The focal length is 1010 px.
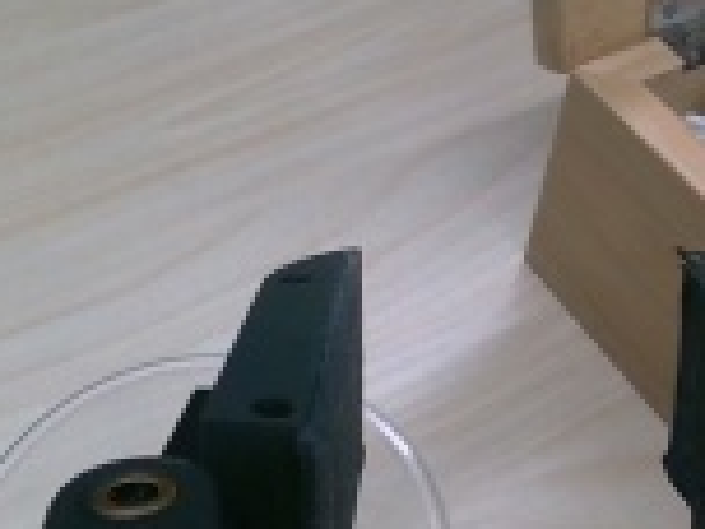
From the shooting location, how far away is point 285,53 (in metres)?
0.363

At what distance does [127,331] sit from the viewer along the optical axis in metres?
0.286

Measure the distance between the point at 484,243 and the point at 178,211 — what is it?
94mm

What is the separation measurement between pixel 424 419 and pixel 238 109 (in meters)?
0.133

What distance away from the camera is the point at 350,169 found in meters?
0.326

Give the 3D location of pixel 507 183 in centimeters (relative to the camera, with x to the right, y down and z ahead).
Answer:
(5.1, -2.6, 32.3)

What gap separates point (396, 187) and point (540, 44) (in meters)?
0.083

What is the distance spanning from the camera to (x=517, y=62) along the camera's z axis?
0.361 meters

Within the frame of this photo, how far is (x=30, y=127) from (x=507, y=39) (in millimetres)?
169

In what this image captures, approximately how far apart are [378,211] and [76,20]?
0.141 metres

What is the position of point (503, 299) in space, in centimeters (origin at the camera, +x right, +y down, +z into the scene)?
(4.5, 1.0, 29.3)

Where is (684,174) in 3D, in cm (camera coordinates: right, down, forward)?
(7.5, -2.1, 22.4)

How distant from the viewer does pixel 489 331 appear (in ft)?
0.938

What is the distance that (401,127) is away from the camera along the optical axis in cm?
33.9

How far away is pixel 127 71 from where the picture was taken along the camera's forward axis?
0.355 metres

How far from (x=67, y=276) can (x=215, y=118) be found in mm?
77

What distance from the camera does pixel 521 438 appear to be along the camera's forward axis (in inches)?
10.41

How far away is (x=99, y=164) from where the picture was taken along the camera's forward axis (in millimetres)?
327
